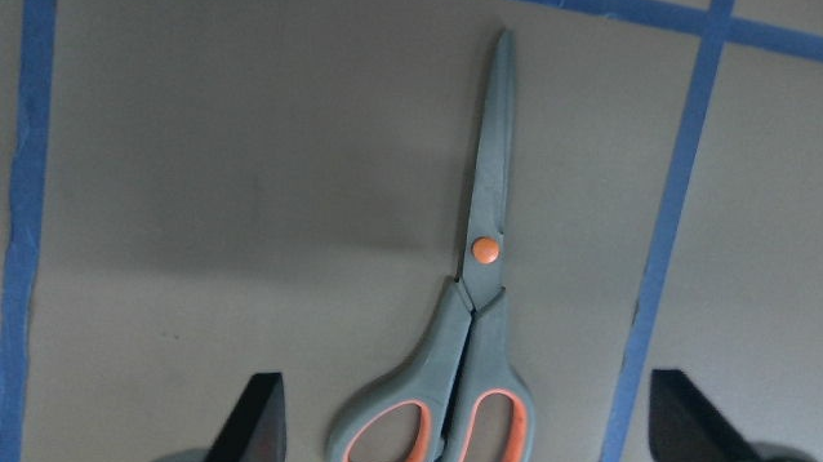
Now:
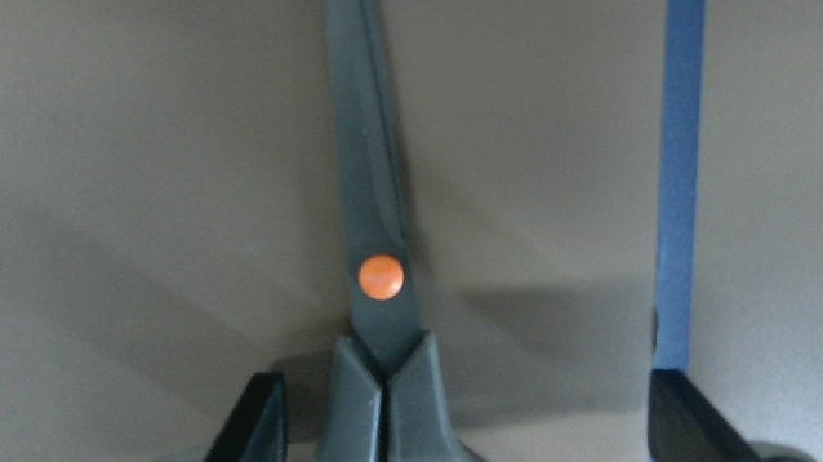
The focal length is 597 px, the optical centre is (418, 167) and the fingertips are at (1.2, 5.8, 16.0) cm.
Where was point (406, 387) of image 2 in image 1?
[486, 319]
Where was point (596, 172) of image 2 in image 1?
[621, 207]
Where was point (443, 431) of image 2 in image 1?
[502, 350]
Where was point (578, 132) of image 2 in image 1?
[615, 181]
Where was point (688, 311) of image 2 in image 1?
[658, 304]
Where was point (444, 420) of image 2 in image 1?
[504, 343]
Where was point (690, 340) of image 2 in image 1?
[656, 323]
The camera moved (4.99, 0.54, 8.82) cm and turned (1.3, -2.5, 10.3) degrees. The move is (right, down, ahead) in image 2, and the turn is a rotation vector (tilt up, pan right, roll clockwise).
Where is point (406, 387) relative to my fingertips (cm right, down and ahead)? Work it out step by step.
In image 1: (486, 319)
Lens distortion: small
With the camera's turn undone = (486, 319) rotated by (-1.3, 2.5, -10.3) degrees = (541, 317)
Disparity in x = 541 − 406 = 135 px
Pixels from centre = 541 − 418 = 123 px
Depth = (focal length × move right − pixels from centre × move ahead) ÷ disparity = (597 × 4.99 − 123 × 8.82) ÷ 135 = (2979.03 − 1084.86) ÷ 135 = 1894.17 ÷ 135 = 14.0 cm
Right of the camera = (x − centre x) × depth ÷ focal length = (406 − 418) × 14.0 ÷ 597 = -0.3 cm
Down from the camera = (y − centre y) × depth ÷ focal length = (387 − 167) × 14.0 ÷ 597 = 5.2 cm
From the fingertips = (right, down, depth) − fingertips = (-0.3, 5.2, 14.0) − (1.2, 5.8, 16.0) = (-1.5, -0.6, -2.0) cm
Would closing now pinch that exact spot? yes
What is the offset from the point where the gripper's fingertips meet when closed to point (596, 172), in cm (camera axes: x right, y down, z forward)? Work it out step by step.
In image 1: (621, 207)
Lens distortion: small
With the camera's turn undone = (621, 207) rotated by (-1.3, 2.5, -10.3) degrees = (656, 181)
Disparity in x = 656 − 596 = 60 px
Pixels from centre = 656 − 418 = 238 px
Depth = (focal length × move right − pixels from centre × move ahead) ÷ disparity = (597 × 4.99 − 238 × 8.82) ÷ 60 = (2979.03 − 2099.16) ÷ 60 = 879.87 ÷ 60 = 14.7 cm
Right of the camera = (x − centre x) × depth ÷ focal length = (596 − 418) × 14.7 ÷ 597 = 4.4 cm
Down from the camera = (y − centre y) × depth ÷ focal length = (172 − 167) × 14.7 ÷ 597 = 0.1 cm
From the fingertips = (right, down, depth) − fingertips = (4.4, 0.1, 14.7) − (1.2, 5.8, 16.0) = (3.2, -5.7, -1.3) cm
Would closing now pinch that exact spot? no
